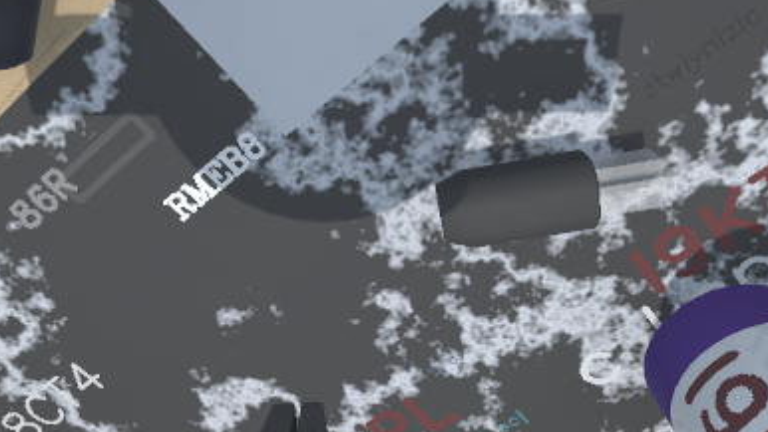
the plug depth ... 11.8 centimetres.
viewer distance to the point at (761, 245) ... 13.8 centimetres.
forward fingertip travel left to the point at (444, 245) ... 5.9 centimetres.
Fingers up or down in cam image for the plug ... Up.
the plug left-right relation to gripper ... Right.
